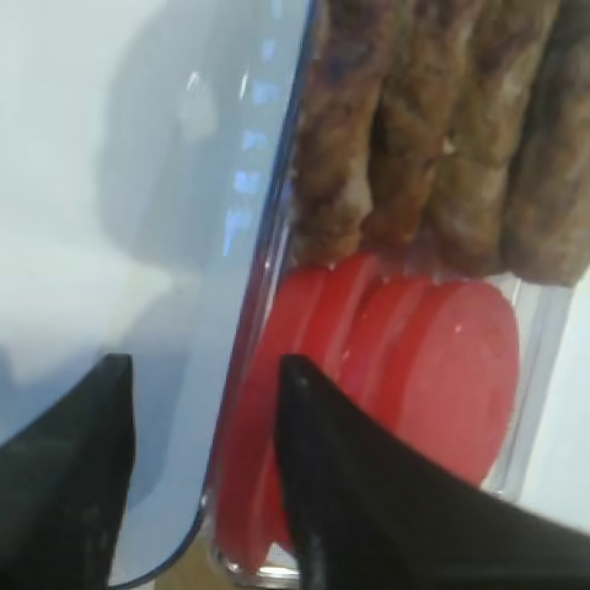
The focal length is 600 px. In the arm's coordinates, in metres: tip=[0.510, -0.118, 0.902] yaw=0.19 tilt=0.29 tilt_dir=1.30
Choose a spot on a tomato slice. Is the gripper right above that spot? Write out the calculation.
Tomato slice: at (243, 521)
Going straight down, the gripper lands at: (178, 328)
Offset right in the image ≈ 0.010 m
Offset up in the image ≈ -0.032 m
Image right, in the arm's axes = (cos(yaw), sin(yaw)) = (cos(0.19), sin(0.19)) = (0.982, 0.189)
Image up, in the arm's axes = (-sin(yaw), cos(yaw)) = (-0.189, 0.982)
Move = offset right × image right + offset up × image up = 0.010 × (0.982, 0.189) + (-0.032) × (-0.189, 0.982) = (0.016, -0.030) m
Target = tip + move = (0.510, -0.118) + (0.016, -0.030) = (0.526, -0.148) m
Distance to move = √(0.016² + (-0.030)²) = 0.034 m
Lined up (within 0.02 m)? 0.034 ≥ 0.02, so no
